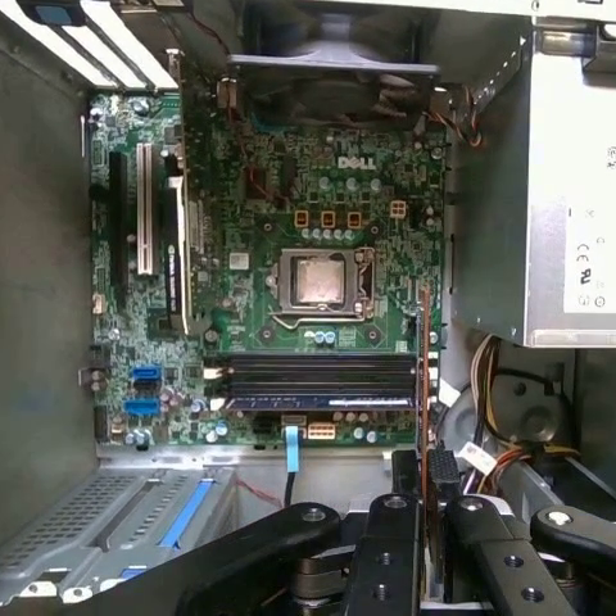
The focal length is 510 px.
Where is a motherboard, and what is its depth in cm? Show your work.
Location: (267, 257)
Opposite edges: (92, 257), (443, 261)
Span in pixels = √((443 − 92)² + (261 − 257)²) = 351 px
True span ≈ 24.4 cm
Distance = focal length × true span / span in pixels = 510 × 24.4 / 351 = 35.5 cm
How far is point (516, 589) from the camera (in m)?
0.080
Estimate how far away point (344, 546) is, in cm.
10.9
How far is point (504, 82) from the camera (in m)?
0.251
